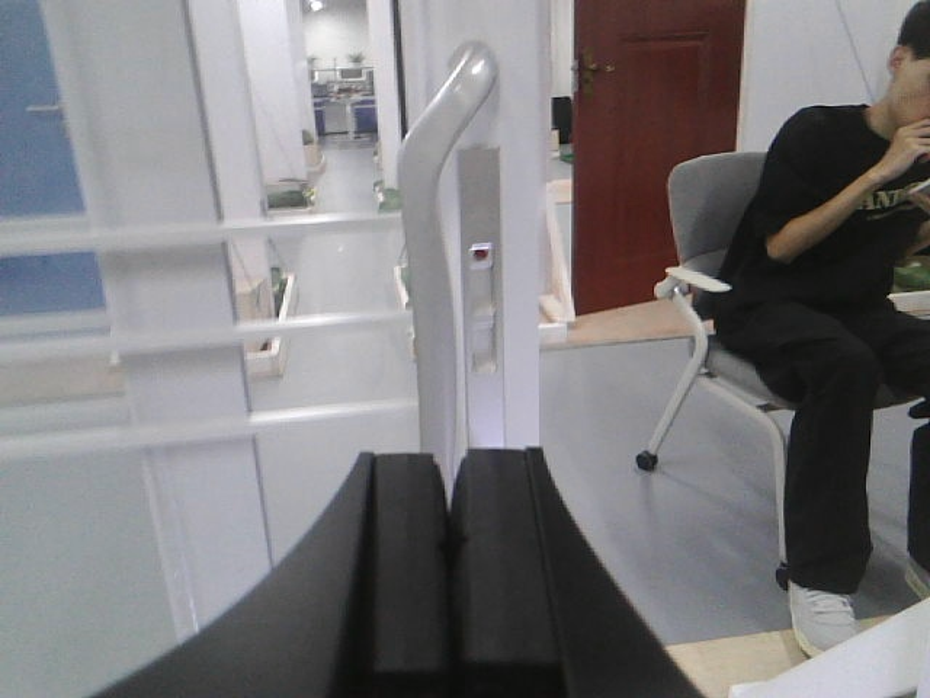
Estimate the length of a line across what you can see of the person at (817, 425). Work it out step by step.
Actual span ≈ 107.4 cm
Endpoints: (817, 106), (817, 644)
Span in the image = 644 − 106 = 538 px
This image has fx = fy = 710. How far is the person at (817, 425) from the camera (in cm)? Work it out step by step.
Distance from the camera = focal length × actual span ÷ span in the image = 710 × 107.4 ÷ 538 = 141.7 cm
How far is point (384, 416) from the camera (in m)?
0.498
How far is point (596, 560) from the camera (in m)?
0.090
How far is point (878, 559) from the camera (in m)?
1.571
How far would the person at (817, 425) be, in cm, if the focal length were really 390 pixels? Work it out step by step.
Distance from the camera = focal length × actual span ÷ span in the image = 390 × 107.4 ÷ 538 = 77.9 cm
